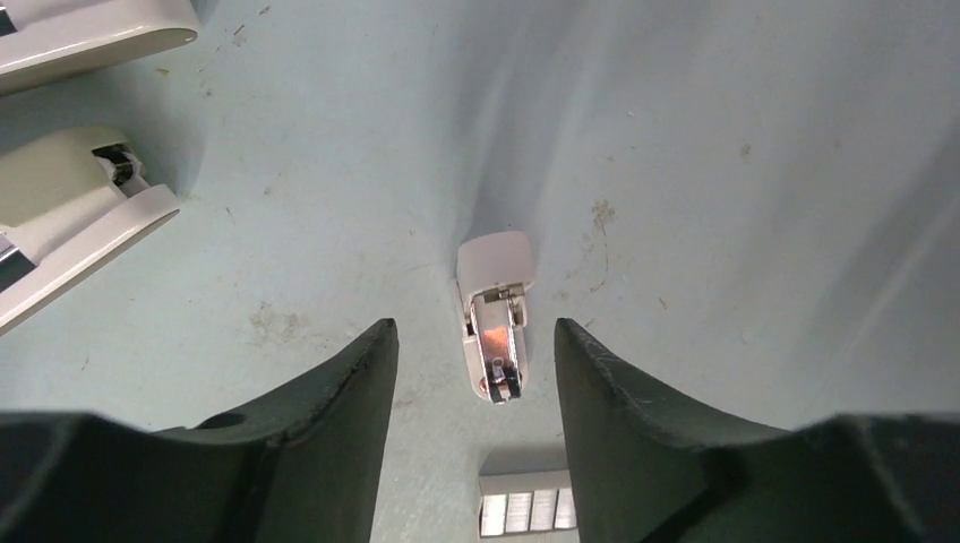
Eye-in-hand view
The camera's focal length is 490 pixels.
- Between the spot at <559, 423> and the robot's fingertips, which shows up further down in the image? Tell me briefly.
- The spot at <559, 423> is further down in the image.
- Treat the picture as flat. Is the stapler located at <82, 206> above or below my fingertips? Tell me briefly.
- The stapler located at <82, 206> appears above the fingertips in the picture.
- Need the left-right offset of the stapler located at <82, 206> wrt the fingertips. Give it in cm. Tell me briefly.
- Just about 12.6 cm to the left.
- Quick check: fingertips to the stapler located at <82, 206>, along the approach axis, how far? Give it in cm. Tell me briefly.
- Still 3.3 cm.
